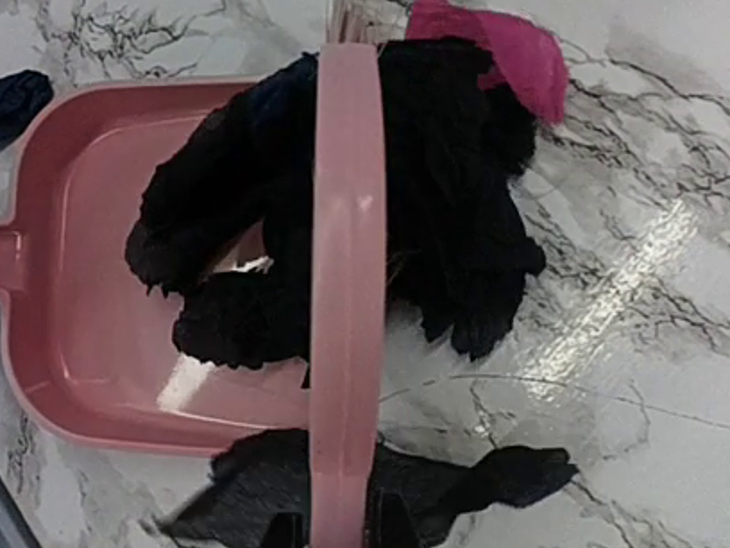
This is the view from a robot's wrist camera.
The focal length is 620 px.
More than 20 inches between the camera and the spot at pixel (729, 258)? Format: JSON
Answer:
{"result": false}
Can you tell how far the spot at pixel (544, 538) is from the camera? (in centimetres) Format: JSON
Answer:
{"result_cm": 20.8}
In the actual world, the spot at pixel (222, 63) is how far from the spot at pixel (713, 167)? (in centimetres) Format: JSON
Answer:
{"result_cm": 23.1}
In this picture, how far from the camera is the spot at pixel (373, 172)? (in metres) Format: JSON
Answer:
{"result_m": 0.081}
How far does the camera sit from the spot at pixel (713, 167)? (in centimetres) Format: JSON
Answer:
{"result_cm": 22.1}
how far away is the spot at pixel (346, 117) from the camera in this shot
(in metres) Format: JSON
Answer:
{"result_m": 0.085}
